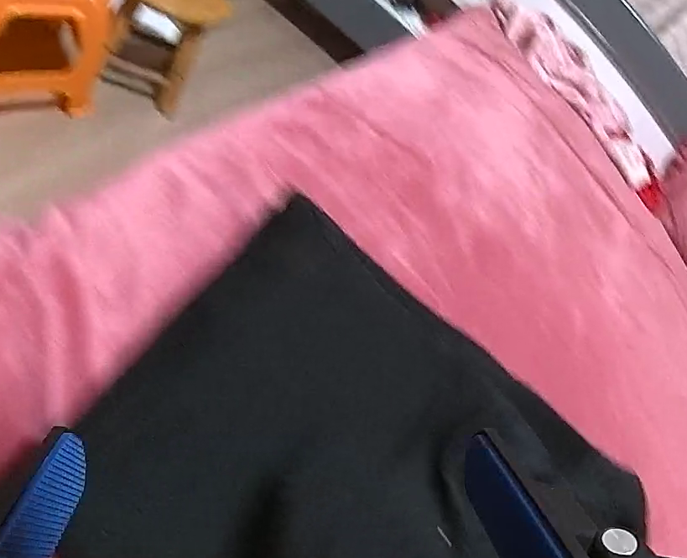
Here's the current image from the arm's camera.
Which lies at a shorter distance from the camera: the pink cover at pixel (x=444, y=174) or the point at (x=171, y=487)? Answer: The point at (x=171, y=487).
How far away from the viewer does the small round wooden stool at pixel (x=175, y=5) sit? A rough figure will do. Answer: 797 millimeters.
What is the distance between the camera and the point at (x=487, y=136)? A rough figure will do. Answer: 581 millimeters.
